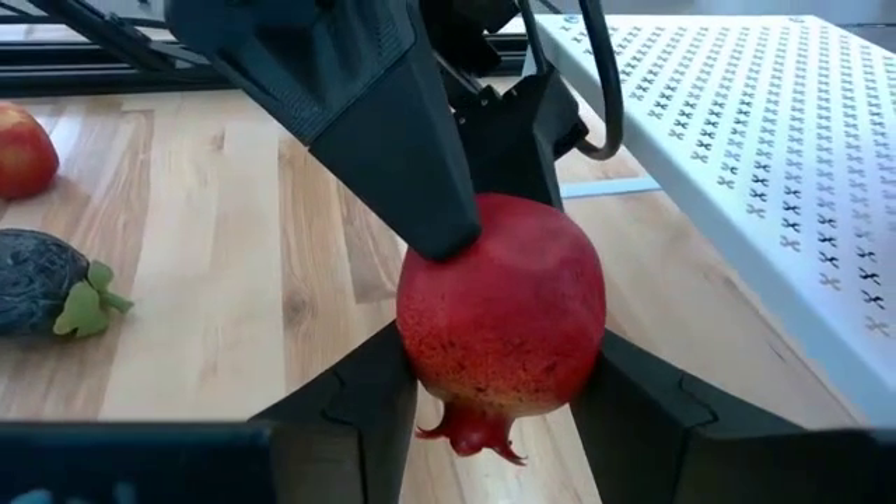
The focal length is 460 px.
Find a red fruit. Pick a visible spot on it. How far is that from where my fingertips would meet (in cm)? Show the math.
Where the fingertips would meet: at (492, 331), depth ≈ 10.9 cm
Red fruit: at (501, 307), depth ≈ 7.9 cm
Forward = object depth - fingertip depth = 7.9 - 10.9 = -3.0 cm
Right of the fingertips ≈ -0.1 cm
Down from the fingertips ≈ -0.9 cm
Straight-line distance = √(forward² + right² + down²) = √((-3.0)² + (-0.1)² + (-0.9)²) = 3.1 cm
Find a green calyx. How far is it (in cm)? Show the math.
Position in the image: (81, 319)
Opposite edges: (72, 289), (107, 325)
Size in pixels = √((107 - 72)² + (325 - 289)²) = 50 px
Real size ≈ 2.7 cm
Depth = focal length · real size / size in pixels = 460 · 2.7 / 50 = 24.8 cm
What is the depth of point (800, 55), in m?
0.261
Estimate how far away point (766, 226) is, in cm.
14.7
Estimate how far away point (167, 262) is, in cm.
28.9
